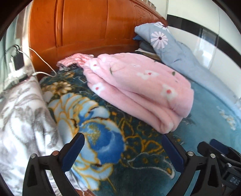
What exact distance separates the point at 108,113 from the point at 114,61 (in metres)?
0.125

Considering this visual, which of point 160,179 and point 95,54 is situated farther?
point 95,54

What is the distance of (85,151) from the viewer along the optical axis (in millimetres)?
126

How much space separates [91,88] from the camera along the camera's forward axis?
230mm

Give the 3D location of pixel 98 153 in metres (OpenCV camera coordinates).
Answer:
(-0.037, 0.076, 0.126)

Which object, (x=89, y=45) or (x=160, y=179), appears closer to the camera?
(x=160, y=179)

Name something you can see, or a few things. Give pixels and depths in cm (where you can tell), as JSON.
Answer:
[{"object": "orange wooden headboard", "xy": [90, 27]}, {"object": "pink-and-white zigzag cloth", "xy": [77, 59], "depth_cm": 32.0}, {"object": "pink fleece garment", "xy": [140, 87], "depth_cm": 16.4}, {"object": "grey-white patterned cloth", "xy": [19, 120]}, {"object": "teal floral bed cover", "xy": [105, 143], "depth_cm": 14.1}]

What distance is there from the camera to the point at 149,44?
0.553m

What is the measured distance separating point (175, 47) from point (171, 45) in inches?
2.14

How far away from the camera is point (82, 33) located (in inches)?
12.61

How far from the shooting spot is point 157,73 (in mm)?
194

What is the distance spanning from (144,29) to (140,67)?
49.7cm

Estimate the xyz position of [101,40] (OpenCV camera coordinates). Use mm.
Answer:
(-121, -380, 431)

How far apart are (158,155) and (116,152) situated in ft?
0.235

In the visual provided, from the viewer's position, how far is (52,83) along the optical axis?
9.28 inches

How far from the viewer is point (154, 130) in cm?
17.3

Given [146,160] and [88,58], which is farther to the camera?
[88,58]

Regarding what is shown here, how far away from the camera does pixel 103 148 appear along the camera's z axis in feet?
0.439
